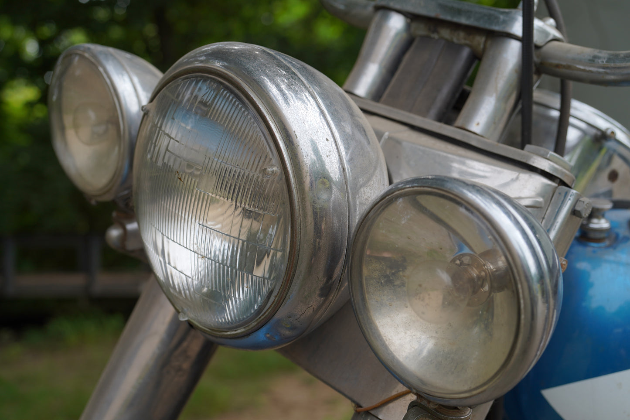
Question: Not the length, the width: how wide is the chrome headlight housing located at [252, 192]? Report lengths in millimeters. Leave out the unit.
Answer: 190

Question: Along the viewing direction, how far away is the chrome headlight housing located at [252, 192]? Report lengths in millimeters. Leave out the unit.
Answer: 532

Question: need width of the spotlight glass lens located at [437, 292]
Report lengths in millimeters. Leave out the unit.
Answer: 119

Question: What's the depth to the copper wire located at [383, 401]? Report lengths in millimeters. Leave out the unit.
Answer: 561

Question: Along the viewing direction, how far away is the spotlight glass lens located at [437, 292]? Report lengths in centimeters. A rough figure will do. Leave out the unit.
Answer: 50

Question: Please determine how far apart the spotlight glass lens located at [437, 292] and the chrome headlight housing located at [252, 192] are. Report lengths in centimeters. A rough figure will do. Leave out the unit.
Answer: 13

